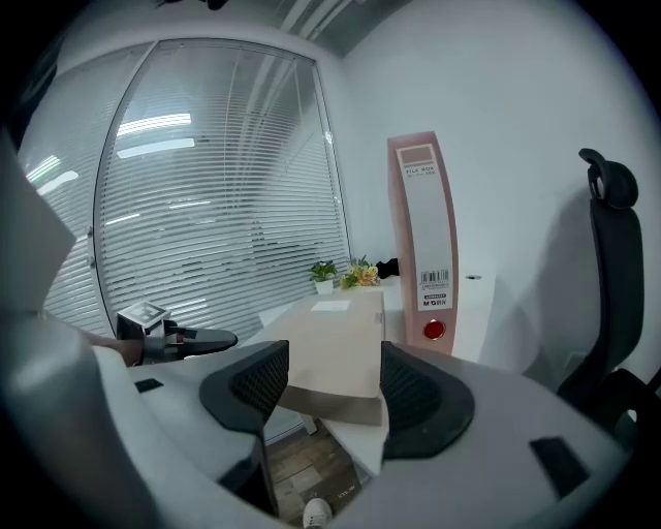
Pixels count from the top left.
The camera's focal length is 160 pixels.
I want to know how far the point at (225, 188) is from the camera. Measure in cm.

approximately 50.0 cm

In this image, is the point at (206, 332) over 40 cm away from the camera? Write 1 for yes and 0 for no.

0

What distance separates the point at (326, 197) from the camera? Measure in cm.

approximately 79.0 cm

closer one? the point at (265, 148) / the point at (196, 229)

the point at (196, 229)

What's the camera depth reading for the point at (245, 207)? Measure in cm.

approximately 55.2 cm

